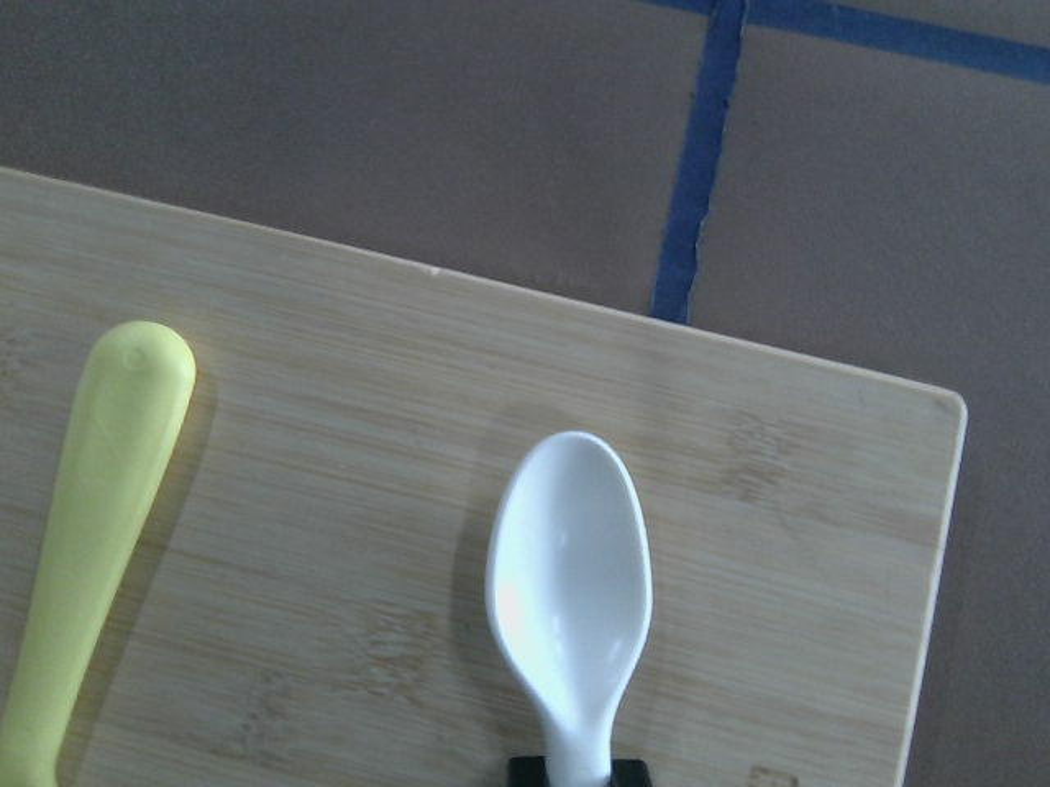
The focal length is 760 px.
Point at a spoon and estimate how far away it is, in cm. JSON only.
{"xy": [570, 574], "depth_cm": 15.4}
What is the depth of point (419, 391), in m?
0.167
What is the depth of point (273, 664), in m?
0.158
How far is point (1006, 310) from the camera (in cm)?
18.3
